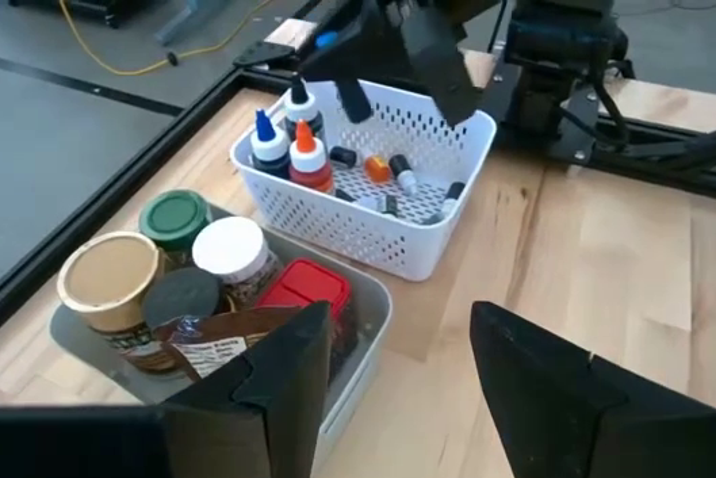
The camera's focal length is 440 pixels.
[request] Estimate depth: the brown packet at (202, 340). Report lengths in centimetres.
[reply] 23.2
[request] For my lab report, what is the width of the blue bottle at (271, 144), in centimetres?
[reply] 2.9
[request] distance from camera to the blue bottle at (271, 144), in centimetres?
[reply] 34.8
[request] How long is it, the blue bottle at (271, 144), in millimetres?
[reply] 45
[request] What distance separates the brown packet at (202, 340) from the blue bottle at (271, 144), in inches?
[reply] 6.9
